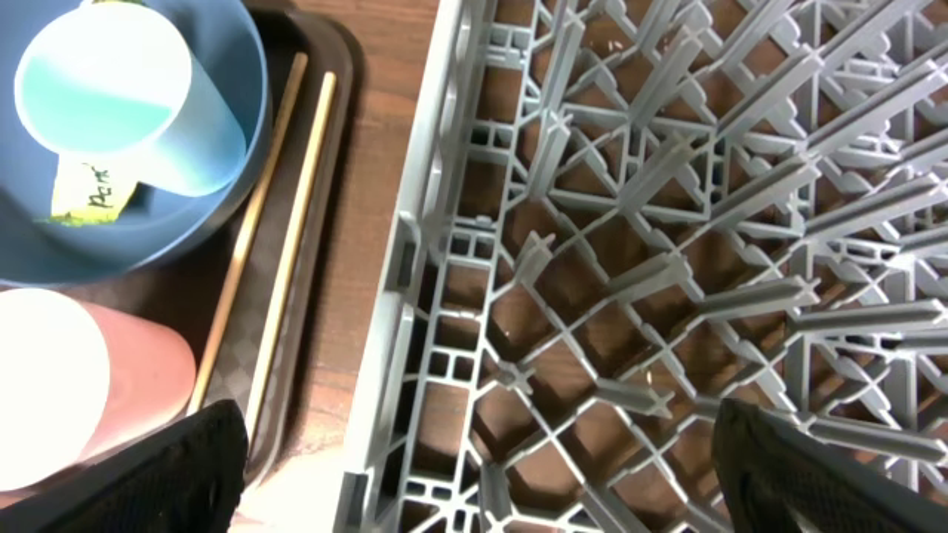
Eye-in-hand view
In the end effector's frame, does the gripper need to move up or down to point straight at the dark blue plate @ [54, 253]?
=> down
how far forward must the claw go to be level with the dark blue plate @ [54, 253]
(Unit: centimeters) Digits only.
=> 17.6
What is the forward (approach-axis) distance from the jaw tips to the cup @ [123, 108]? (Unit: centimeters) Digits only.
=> 19.8
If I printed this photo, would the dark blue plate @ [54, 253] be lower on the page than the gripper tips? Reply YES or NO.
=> NO
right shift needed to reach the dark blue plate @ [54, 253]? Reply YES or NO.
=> NO
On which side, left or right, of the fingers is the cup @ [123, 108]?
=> left
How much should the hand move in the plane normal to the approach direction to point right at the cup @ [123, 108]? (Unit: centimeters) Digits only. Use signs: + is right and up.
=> (-19.0, 4.1)
